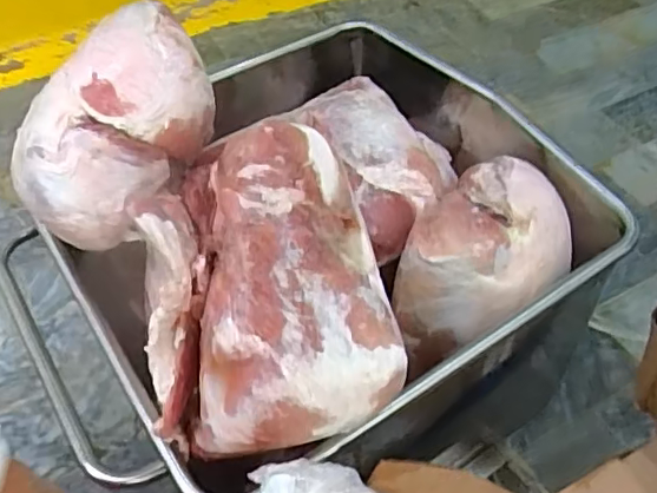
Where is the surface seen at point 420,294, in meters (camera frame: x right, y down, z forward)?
(0.119, 0.062, 0.860)

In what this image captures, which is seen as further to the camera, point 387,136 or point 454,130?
point 454,130

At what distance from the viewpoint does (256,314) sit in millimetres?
609

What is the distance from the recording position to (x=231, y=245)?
636 mm

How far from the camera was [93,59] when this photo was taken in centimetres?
72.7

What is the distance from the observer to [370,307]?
0.647 meters

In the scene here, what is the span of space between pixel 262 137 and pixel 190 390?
28.2 centimetres

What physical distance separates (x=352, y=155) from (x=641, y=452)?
52.9 cm

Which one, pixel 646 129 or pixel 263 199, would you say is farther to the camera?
pixel 646 129

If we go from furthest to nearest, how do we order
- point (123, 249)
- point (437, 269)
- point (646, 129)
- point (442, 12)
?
point (442, 12) → point (646, 129) → point (123, 249) → point (437, 269)

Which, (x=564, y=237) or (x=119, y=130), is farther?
(x=564, y=237)

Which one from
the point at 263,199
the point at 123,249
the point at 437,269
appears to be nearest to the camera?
the point at 263,199

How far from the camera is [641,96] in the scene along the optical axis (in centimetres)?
203.3

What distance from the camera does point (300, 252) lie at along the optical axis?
634mm

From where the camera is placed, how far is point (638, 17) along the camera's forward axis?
90.39 inches

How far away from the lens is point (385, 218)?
0.904 meters

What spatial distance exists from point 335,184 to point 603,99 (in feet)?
5.447

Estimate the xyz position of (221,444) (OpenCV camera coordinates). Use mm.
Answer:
(-105, 193, 650)

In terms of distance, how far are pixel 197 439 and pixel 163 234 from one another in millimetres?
215

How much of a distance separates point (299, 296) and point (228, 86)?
712 mm

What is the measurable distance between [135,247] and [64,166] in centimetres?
41.5

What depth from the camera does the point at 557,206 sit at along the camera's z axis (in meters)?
0.881

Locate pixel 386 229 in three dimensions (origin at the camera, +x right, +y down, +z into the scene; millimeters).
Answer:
(78, -23, 903)
